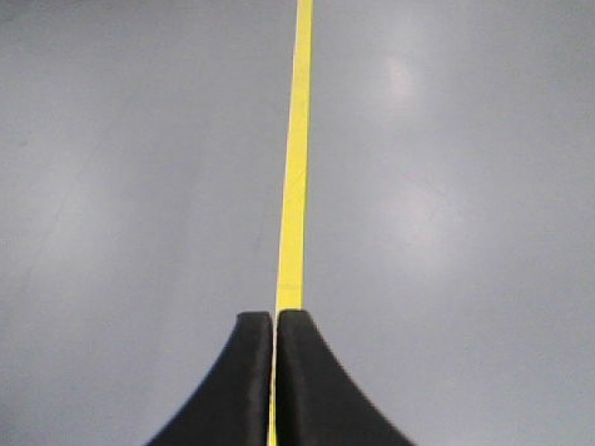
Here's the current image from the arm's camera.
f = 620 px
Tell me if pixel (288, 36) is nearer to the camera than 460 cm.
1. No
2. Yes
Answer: 2
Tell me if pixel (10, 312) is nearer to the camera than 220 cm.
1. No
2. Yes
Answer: 2
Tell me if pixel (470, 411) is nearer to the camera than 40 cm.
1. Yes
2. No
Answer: 2
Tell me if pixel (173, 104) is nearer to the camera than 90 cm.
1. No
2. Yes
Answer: 1
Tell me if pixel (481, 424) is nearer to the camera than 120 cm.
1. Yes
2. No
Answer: 1
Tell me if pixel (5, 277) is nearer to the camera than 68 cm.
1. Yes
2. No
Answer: 2
